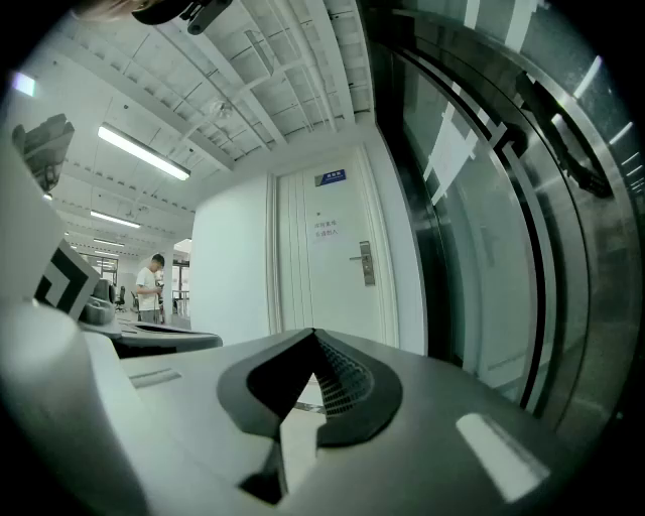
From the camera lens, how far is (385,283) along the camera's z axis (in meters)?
1.044

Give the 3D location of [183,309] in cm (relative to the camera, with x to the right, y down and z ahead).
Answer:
(-243.4, 97.8, 208.2)

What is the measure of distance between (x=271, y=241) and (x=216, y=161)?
1.475m

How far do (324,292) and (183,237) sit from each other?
323.1 centimetres

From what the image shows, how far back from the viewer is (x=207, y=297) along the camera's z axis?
162.3 cm

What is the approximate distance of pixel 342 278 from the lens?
1.193 metres

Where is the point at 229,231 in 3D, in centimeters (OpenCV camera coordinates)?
(-107.2, -27.9, 162.0)

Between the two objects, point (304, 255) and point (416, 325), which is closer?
point (416, 325)

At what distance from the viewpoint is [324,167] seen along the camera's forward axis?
1377 millimetres

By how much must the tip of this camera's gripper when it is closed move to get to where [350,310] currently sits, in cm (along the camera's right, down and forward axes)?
(23.7, 38.4, 103.1)

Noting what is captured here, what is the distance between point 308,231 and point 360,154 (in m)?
0.869

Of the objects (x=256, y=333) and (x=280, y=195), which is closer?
(x=256, y=333)

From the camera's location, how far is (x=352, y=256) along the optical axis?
1190mm

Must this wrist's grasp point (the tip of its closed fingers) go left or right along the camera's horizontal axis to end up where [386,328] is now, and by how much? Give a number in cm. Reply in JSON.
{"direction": "right", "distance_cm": 48.6}

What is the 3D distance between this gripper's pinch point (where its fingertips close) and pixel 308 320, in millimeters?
1238

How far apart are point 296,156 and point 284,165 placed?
0.164 m

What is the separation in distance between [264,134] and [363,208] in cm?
151.9

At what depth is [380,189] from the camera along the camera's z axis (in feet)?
3.769

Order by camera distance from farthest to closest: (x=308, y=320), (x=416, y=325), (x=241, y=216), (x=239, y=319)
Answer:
(x=241, y=216) → (x=239, y=319) → (x=308, y=320) → (x=416, y=325)

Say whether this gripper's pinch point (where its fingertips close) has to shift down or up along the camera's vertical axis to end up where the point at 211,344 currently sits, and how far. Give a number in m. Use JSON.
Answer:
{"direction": "down", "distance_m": 0.033}

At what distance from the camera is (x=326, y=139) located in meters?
1.389

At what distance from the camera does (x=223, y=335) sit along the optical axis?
1463 mm

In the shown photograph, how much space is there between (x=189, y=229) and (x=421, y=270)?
3.754 metres

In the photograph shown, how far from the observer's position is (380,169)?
1.171 meters

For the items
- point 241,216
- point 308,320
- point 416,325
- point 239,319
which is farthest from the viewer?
point 241,216

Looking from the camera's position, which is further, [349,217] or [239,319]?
[239,319]

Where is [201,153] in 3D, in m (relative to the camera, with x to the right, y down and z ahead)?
(-1.528, -1.296, 1.428)
